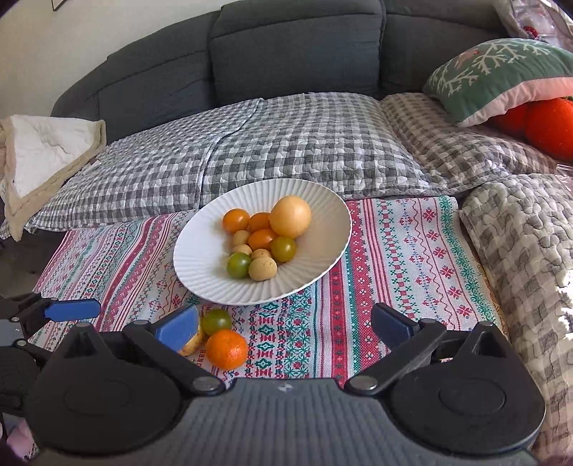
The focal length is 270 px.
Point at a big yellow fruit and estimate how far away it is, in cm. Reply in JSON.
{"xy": [291, 215], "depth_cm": 29.2}
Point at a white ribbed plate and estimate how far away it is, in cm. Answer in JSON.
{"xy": [203, 245], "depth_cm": 32.6}
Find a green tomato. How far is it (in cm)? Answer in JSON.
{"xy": [237, 264], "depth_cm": 27.3}
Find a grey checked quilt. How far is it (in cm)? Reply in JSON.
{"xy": [361, 146], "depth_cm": 38.2}
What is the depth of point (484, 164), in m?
0.28
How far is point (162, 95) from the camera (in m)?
0.81
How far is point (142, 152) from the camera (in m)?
0.61
